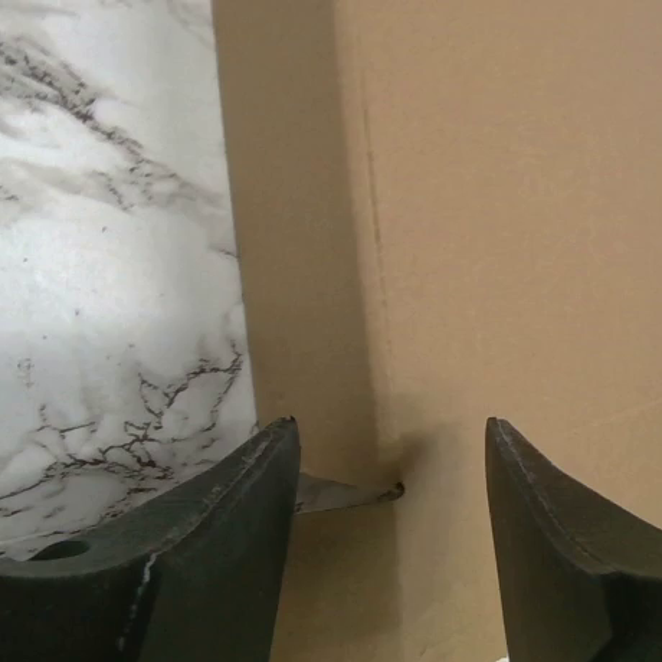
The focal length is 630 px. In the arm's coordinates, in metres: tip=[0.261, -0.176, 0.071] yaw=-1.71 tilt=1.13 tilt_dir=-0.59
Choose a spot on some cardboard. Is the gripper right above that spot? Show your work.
Cardboard: at (492, 157)
Spot straight below the gripper: (390, 431)
Offset right in the image: about 0.033 m
Offset up in the image: about 0.074 m
Image right, in the arm's axes = (cos(yaw), sin(yaw)) = (cos(-1.71), sin(-1.71)) = (-0.139, -0.990)
Image up, in the arm's axes = (-sin(yaw), cos(yaw)) = (0.990, -0.139)
Move = offset right * image right + offset up * image up = 0.033 * (-0.139, -0.990) + 0.074 * (0.990, -0.139) = (0.069, -0.043) m
Goal = tip + move = (0.261, -0.176) + (0.069, -0.043) = (0.330, -0.219) m
Length of the move = sqrt(0.069^2 + (-0.043)^2) = 0.081 m
Lined up (within 0.02 m)? 0.081 >= 0.02, so no
